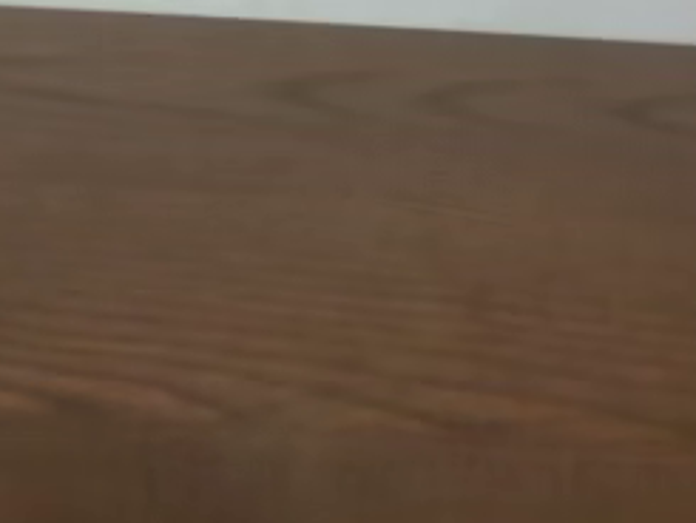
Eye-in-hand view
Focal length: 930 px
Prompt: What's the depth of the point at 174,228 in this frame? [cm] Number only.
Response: 41.6

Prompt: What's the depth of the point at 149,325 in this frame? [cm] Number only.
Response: 36.4

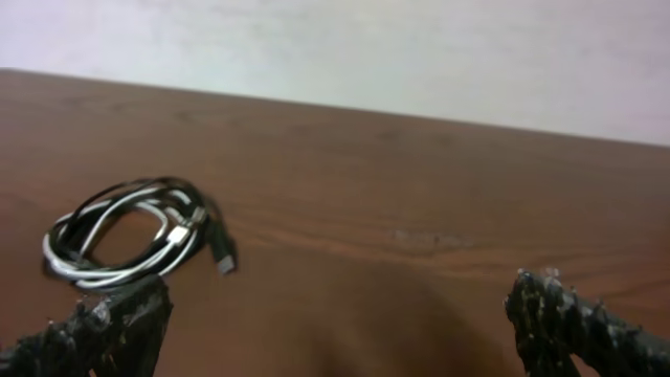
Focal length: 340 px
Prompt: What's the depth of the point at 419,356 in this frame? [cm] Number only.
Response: 24.2

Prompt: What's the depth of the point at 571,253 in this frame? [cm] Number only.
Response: 33.4

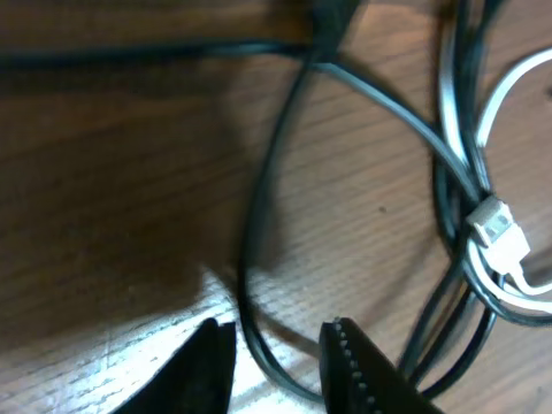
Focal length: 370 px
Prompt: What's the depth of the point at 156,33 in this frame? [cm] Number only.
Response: 8.7

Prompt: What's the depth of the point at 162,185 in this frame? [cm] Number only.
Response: 9.5

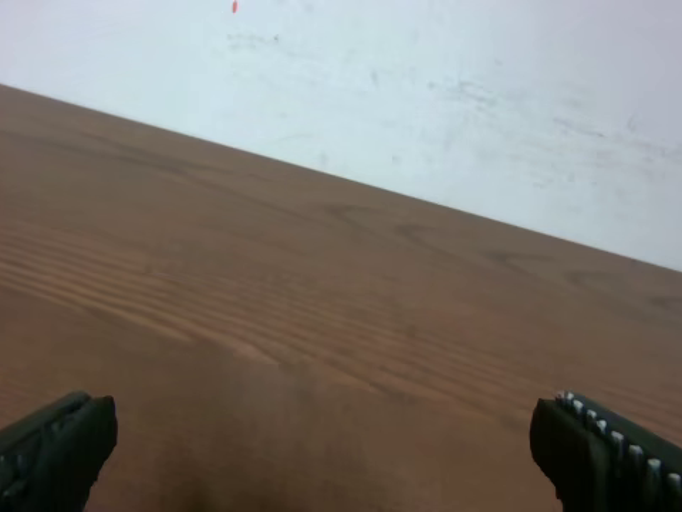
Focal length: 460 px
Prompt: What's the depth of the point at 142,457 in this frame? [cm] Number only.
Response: 24.1

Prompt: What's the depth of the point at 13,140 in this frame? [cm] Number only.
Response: 48.6

